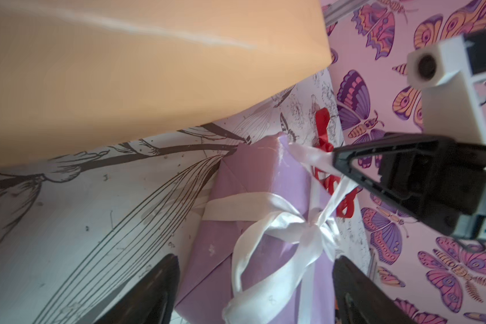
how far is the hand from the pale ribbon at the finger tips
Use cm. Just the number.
2.3
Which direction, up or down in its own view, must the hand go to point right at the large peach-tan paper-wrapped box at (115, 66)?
up
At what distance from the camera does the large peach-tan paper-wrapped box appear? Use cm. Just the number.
5.0
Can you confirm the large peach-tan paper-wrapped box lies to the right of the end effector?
no
